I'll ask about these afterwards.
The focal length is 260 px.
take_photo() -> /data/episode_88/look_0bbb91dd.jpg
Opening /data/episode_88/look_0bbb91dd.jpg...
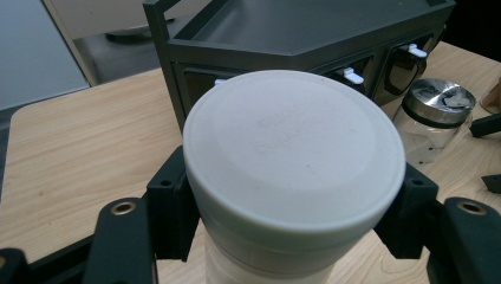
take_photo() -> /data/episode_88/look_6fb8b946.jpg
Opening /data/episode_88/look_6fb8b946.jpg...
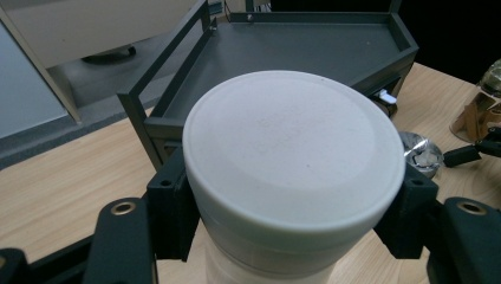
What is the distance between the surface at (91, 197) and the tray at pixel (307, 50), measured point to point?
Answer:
373 mm.
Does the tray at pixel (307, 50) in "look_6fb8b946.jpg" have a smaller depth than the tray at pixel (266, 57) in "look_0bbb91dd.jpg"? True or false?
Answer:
False.
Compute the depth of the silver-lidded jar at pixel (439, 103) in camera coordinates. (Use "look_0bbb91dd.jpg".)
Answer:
249 mm.
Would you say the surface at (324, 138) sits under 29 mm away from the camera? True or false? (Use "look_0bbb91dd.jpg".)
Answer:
False.
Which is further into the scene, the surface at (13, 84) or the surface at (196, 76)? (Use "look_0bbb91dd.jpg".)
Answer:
The surface at (13, 84).
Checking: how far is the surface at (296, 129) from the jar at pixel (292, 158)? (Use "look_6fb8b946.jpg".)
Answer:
11 mm.
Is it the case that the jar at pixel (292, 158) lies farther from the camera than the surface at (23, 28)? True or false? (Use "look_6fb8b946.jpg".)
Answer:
False.
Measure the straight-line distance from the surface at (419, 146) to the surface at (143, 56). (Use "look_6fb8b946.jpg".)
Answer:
1909 mm.
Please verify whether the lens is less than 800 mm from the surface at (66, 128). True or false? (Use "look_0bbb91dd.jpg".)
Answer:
True.
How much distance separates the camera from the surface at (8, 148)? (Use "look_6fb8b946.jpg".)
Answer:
1238 mm.
